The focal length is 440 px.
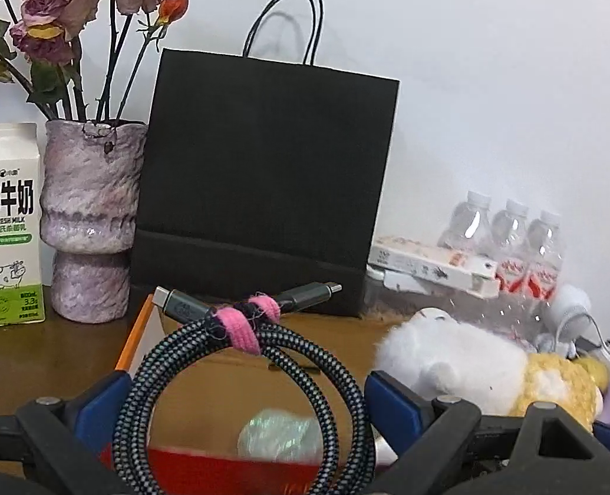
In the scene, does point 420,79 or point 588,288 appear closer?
point 420,79

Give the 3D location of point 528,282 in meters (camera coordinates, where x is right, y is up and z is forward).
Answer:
(0.309, -0.044, 0.548)

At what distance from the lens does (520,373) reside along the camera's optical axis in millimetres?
169

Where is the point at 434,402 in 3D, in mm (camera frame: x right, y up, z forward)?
(36, -42, 111)

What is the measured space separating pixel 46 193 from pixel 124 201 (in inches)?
3.60

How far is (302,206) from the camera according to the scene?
44.9 centimetres

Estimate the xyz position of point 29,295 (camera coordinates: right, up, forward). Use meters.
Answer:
(-0.315, -0.053, 0.432)

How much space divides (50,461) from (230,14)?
1.798 feet

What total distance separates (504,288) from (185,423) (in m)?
0.43

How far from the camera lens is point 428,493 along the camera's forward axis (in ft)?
0.21

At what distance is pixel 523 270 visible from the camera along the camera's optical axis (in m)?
0.55

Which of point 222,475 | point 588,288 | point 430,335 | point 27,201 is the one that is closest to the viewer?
point 430,335

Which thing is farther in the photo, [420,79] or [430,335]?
[420,79]

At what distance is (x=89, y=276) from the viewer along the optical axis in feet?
1.51

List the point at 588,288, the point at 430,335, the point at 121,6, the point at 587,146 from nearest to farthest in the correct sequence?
the point at 430,335 < the point at 121,6 < the point at 587,146 < the point at 588,288

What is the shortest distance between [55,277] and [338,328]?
1.114 feet

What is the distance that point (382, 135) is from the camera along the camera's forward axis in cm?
42.5

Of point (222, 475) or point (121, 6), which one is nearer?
point (222, 475)

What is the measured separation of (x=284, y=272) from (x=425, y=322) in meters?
0.28

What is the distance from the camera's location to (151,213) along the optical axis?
0.45 m

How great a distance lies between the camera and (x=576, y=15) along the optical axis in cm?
49.8

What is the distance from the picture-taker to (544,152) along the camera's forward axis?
552mm

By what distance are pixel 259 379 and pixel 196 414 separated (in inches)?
3.56
